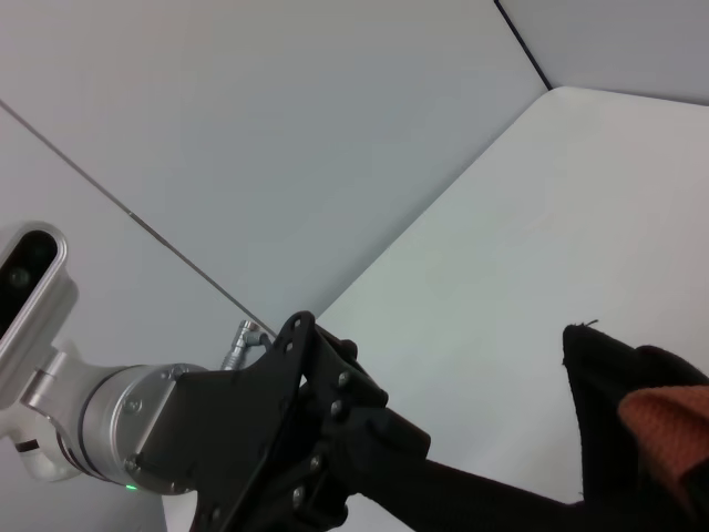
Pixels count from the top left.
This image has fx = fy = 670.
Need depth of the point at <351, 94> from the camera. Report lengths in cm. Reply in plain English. The distance from the camera to the point at <351, 94> is 66.1 centimeters.
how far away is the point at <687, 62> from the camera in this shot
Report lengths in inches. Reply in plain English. The point at <687, 62> sits 21.2 inches from the camera.
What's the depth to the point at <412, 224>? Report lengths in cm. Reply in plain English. The estimated depth of the point at <412, 224> from the camera is 71.9 centimeters.
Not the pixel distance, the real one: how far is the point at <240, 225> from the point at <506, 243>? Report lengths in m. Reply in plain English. Measured in 3D, the distance from the point at <240, 225> to the point at <506, 243> is 0.261 meters.
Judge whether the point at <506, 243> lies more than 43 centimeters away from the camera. yes
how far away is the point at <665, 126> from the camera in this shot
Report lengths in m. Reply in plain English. From the viewpoint of this photo, the point at <665, 126> is 0.565 meters away.
